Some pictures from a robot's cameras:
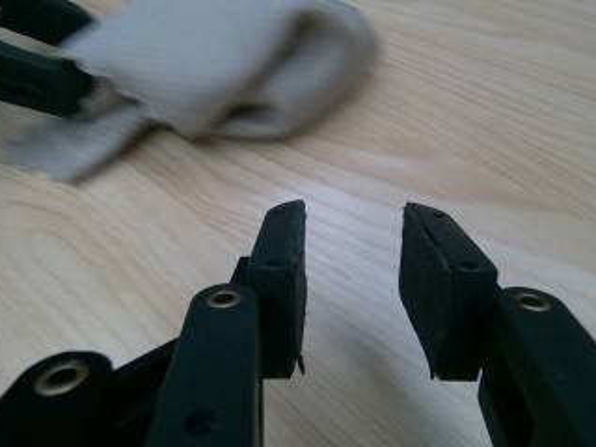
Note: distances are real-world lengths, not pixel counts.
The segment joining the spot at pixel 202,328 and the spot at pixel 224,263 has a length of 86 millimeters.
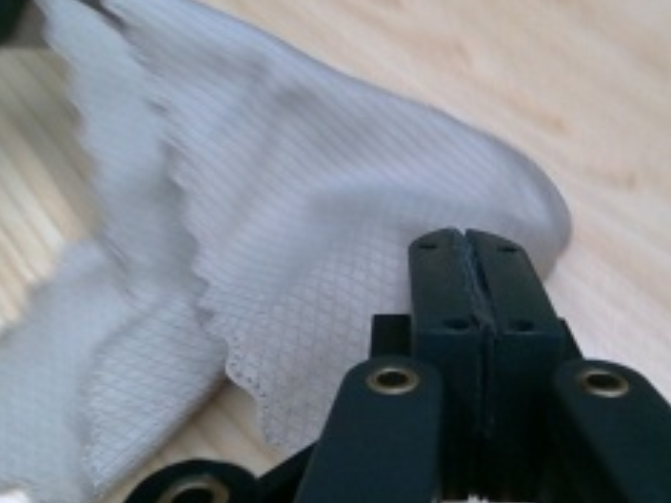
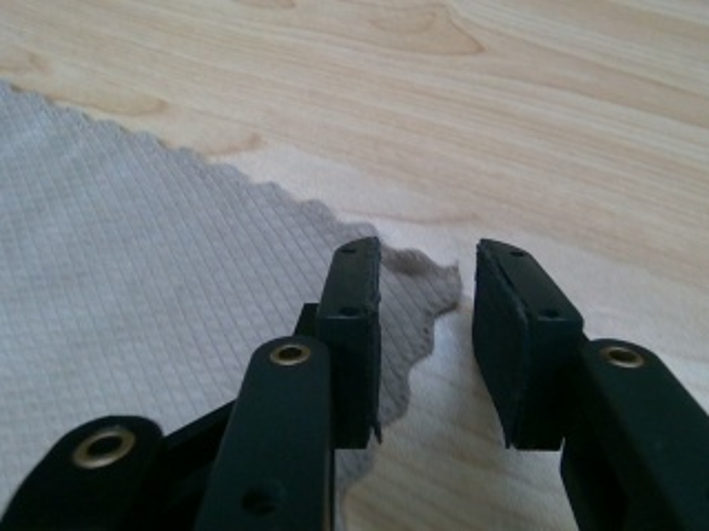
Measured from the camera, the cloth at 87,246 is 127 millimeters away.
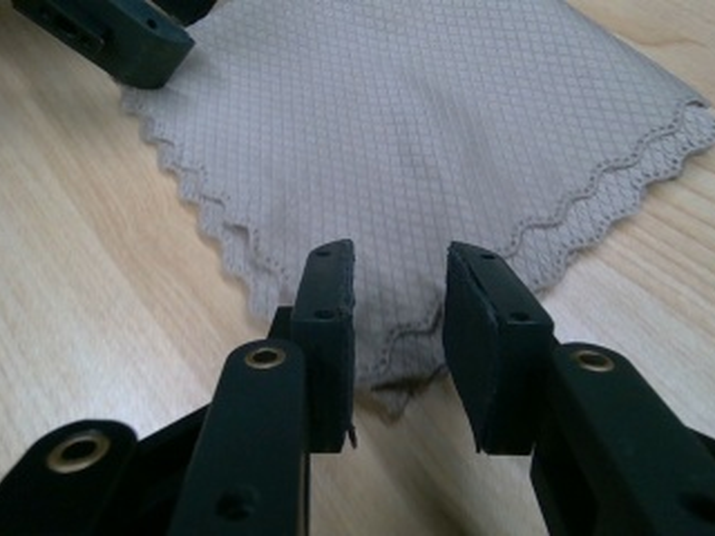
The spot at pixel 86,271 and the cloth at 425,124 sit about 100 millimeters from each other.
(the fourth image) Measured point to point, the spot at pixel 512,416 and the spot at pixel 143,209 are 109 millimeters apart.
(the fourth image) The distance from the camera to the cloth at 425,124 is 137 millimeters.
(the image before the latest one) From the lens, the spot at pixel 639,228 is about 118 millimeters away.
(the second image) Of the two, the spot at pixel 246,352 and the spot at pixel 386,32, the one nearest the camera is the spot at pixel 246,352.
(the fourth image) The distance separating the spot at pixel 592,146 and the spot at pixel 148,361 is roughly 128 millimeters.
